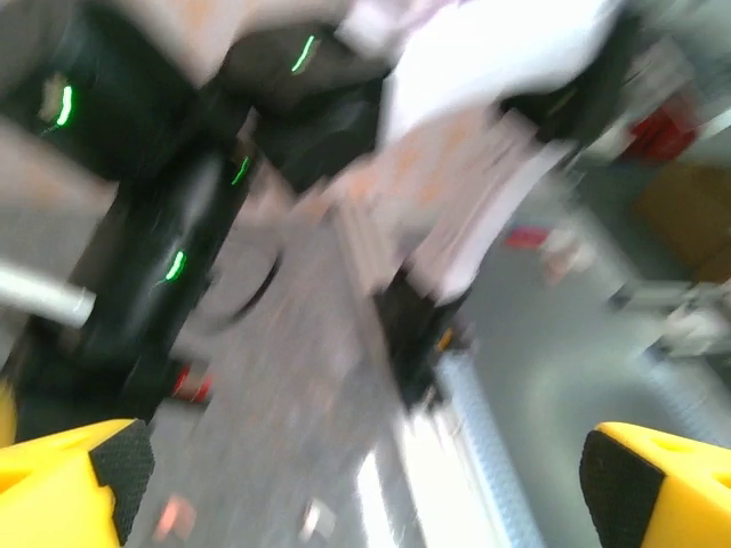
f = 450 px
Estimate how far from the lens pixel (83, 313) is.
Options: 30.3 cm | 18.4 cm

18.4 cm

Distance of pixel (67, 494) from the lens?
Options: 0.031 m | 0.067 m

0.067 m

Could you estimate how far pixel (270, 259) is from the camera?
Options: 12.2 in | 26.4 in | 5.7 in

26.4 in

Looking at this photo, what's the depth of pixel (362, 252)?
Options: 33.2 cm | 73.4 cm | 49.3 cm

73.4 cm

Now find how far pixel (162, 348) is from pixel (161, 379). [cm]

1.4 cm

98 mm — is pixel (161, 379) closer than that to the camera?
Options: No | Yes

No

